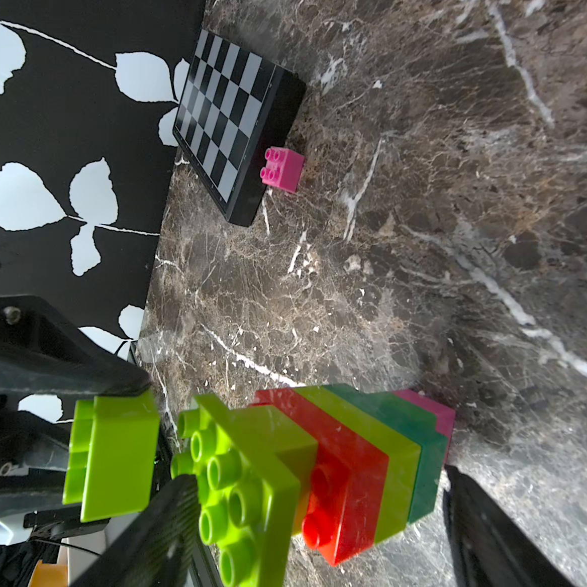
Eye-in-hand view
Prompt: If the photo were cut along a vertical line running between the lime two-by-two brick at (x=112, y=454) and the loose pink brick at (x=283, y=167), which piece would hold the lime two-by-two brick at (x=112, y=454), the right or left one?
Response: left

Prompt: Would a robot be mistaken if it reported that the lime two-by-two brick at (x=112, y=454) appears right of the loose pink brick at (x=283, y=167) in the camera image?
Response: yes

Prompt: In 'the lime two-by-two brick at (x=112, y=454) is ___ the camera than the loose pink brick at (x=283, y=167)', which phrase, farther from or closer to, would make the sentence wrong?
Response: farther from

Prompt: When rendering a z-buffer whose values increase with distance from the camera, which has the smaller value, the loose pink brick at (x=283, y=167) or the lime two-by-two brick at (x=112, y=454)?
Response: the lime two-by-two brick

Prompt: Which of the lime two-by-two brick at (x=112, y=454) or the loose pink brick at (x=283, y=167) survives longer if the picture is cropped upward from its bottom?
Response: the loose pink brick

